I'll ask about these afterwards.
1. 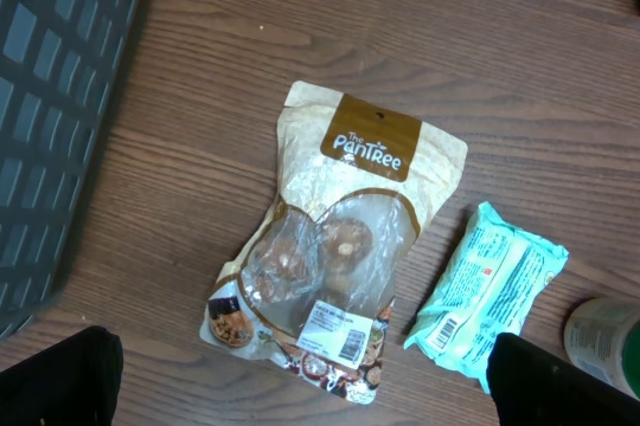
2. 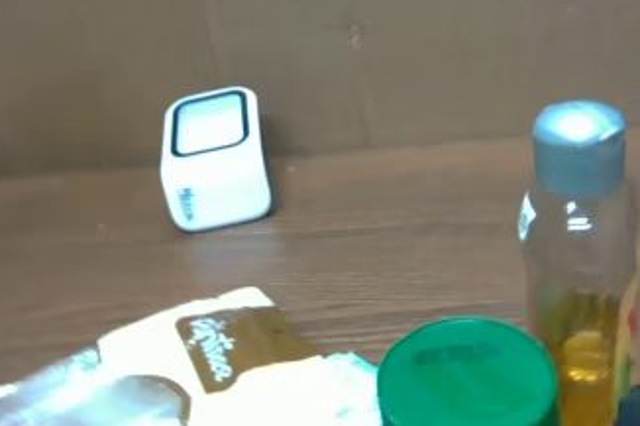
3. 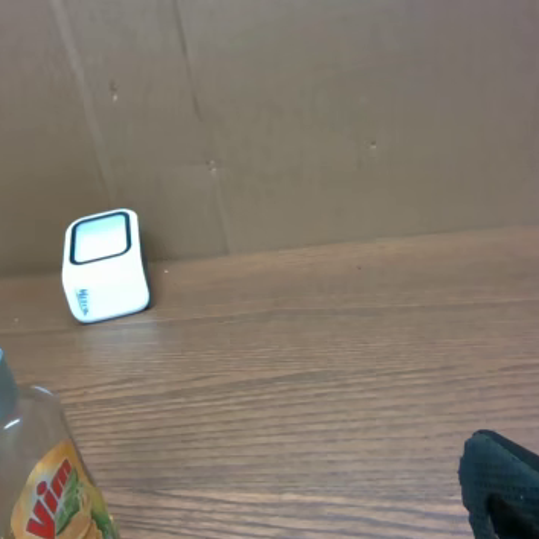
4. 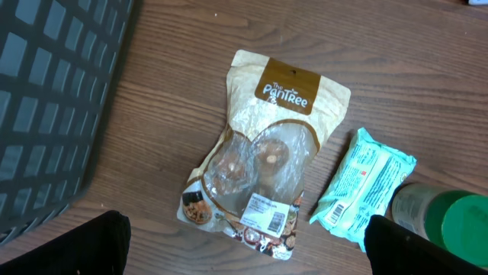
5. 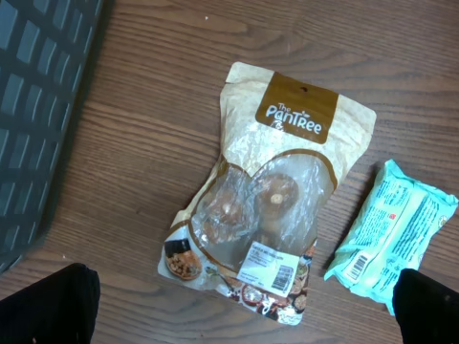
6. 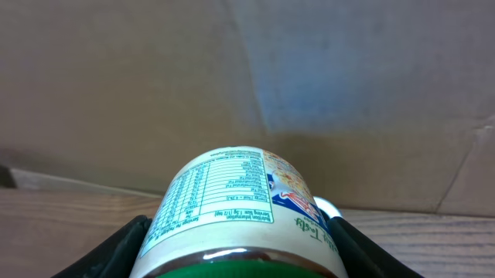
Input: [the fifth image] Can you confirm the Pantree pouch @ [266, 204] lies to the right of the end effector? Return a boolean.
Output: True
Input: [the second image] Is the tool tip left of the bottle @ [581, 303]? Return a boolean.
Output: True
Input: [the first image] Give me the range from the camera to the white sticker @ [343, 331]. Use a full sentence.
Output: The camera sees the white sticker @ [343, 331] at a depth of 27.9 centimetres.
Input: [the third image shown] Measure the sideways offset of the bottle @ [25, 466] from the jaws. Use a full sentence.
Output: To be in line with the bottle @ [25, 466], the fingertips should slide 8.4 centimetres left.
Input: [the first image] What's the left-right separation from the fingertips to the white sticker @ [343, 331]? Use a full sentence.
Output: For the fingers to line up with the white sticker @ [343, 331], the hand should shift 3.2 centimetres right.
